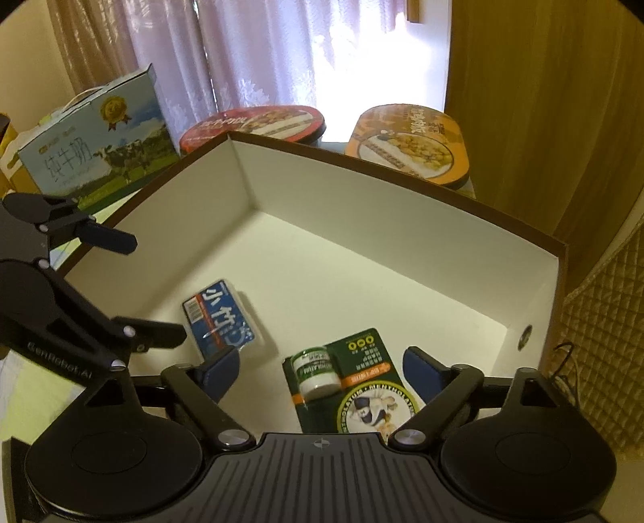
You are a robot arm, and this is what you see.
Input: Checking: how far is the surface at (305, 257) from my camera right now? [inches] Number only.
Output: 12.7
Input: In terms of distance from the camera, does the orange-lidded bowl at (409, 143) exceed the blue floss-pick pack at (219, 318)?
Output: yes
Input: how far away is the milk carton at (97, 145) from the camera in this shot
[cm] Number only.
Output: 36.1
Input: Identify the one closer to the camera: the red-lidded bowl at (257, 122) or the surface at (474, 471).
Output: surface at (474, 471)
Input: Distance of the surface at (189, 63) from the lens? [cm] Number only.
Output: 100.2
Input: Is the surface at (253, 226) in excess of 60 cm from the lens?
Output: no
